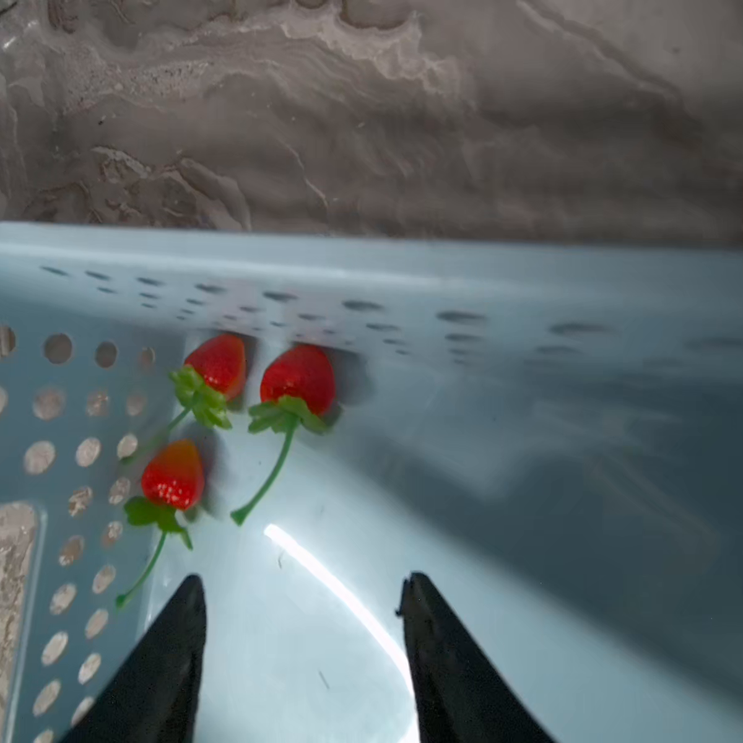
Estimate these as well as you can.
**Question:** Measure how far the small red strawberry at x=174, y=478 is from the gripper's fingertips. Use a full sentence.
**Answer:** From the fingertips, the distance to the small red strawberry at x=174, y=478 comes to 7.0cm.

**Question:** up or down, gripper frame, gripper line to the blue basket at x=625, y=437, how far
Use a full sentence.
**Answer:** The up/down move of the end effector in its own frame that lines it up with the blue basket is 2.4cm up.

**Question:** left or right of the gripper, the blue basket? Use a full sentence.
**Answer:** Relative to the gripper, the blue basket is on the right.

**Question:** How far is the blue basket in front of your fingers, counting only the direction they point? Use a full sentence.
**Answer:** Looking down the gripper's axis, the fingertips are behind the blue basket by 2.7cm.

